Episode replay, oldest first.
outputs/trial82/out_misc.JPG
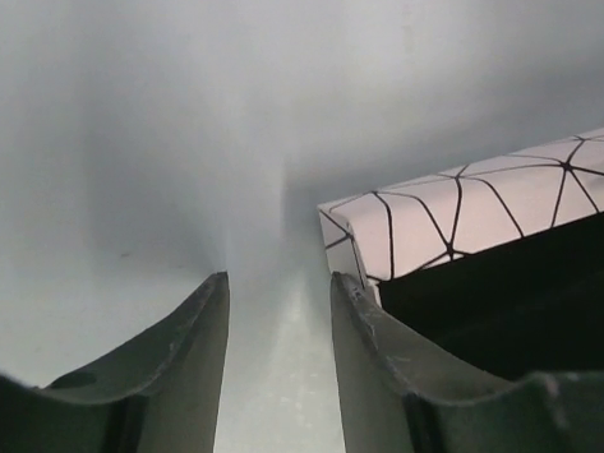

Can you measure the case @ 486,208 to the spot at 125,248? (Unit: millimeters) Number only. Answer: 108
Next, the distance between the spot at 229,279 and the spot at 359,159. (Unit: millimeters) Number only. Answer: 58
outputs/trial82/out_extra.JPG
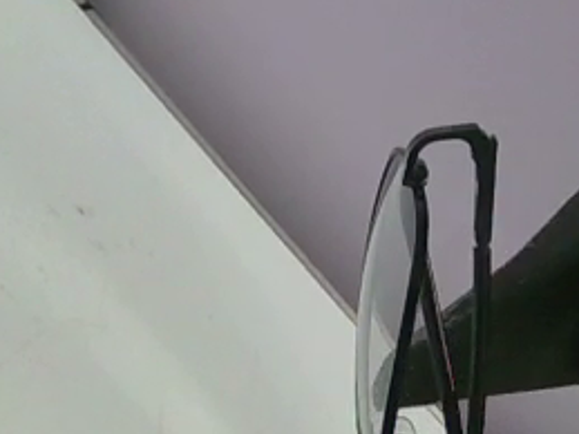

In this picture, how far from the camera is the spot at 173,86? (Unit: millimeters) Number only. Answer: 907
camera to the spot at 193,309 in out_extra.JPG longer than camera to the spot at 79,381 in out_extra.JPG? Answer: yep
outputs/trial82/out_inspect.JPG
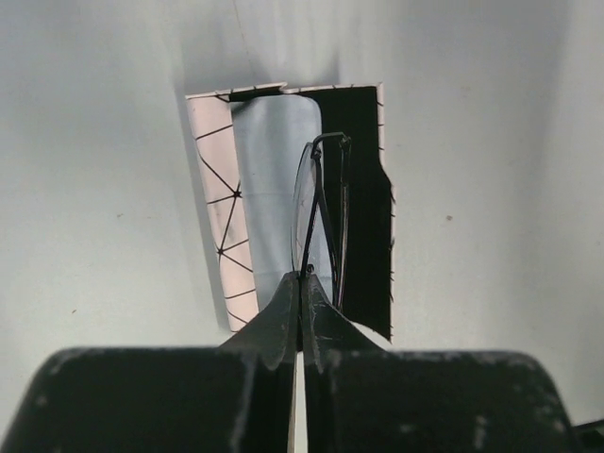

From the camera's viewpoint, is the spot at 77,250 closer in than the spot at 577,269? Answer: yep
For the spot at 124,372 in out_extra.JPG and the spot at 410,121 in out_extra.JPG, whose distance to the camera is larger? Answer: spot at 410,121 in out_extra.JPG
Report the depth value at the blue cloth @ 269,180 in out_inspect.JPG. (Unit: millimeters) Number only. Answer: 225
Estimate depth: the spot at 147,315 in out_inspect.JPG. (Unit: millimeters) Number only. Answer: 242
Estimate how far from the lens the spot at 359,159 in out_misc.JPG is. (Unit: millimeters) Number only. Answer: 165
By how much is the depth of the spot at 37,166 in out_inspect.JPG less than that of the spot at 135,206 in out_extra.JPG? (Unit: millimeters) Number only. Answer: 528
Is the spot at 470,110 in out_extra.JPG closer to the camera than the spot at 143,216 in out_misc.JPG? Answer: nope
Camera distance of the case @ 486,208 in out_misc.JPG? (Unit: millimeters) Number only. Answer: 151
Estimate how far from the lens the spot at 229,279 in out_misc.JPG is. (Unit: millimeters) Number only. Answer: 156
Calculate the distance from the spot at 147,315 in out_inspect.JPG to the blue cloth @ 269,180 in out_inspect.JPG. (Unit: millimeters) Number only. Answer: 121
